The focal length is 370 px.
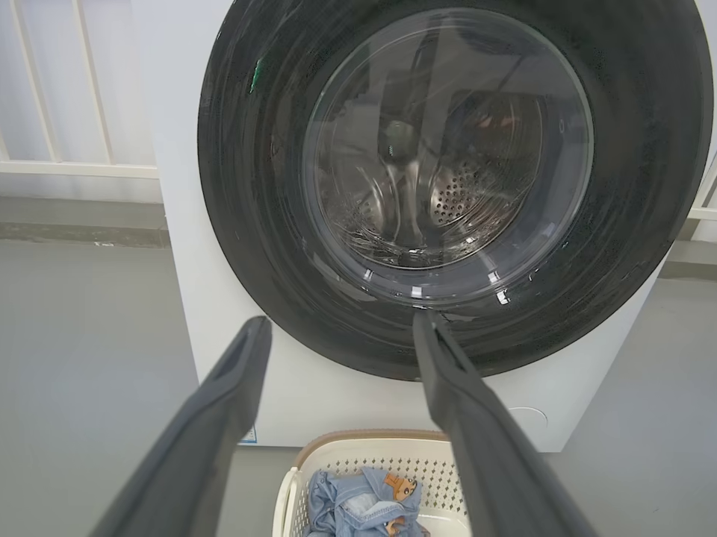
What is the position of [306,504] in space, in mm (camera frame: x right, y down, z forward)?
(-63, 285, 451)

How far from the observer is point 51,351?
748mm

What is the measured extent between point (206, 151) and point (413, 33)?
206mm

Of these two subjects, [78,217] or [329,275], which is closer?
[329,275]

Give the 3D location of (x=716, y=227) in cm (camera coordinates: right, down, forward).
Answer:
(124.2, -14.3, 126.8)

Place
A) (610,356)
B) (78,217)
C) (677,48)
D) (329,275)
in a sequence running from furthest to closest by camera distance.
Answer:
1. (78,217)
2. (610,356)
3. (329,275)
4. (677,48)

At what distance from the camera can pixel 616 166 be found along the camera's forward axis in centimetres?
33.9

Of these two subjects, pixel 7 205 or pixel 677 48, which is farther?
pixel 7 205

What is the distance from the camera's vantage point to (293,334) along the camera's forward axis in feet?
1.386

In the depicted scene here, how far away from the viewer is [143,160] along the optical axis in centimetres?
111.9

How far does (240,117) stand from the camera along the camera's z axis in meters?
0.318

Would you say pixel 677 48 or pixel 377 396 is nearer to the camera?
pixel 677 48

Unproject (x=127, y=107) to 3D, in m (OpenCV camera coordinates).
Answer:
(-0.666, -0.465, 1.033)

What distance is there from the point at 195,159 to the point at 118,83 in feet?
3.039

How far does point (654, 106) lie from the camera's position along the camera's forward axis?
301mm

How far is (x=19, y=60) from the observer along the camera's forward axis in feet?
3.133

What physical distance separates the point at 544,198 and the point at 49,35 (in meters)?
1.287

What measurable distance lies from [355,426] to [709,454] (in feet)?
2.072

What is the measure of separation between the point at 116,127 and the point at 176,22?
0.980 meters

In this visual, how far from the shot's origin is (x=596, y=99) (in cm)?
31.6

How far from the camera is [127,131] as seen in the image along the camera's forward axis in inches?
42.11

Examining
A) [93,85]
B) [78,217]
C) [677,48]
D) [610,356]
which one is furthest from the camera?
[78,217]

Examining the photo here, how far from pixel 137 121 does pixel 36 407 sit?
798 millimetres
